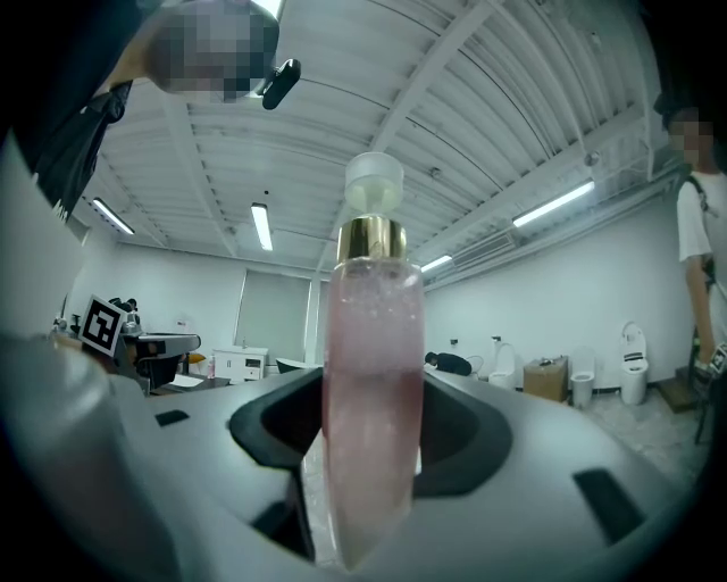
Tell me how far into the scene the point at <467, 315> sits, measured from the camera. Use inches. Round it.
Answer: It's roughly 148 inches from the lens.
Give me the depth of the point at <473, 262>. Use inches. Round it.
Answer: Close to 125 inches.
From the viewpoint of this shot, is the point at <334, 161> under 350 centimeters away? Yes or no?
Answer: Yes.
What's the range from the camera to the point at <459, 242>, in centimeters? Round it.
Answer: Its depth is about 302 centimeters.
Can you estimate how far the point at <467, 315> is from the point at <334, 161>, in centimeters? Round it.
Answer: It's about 406 centimeters.
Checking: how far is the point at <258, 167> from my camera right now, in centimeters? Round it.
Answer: Depth: 153 centimeters.
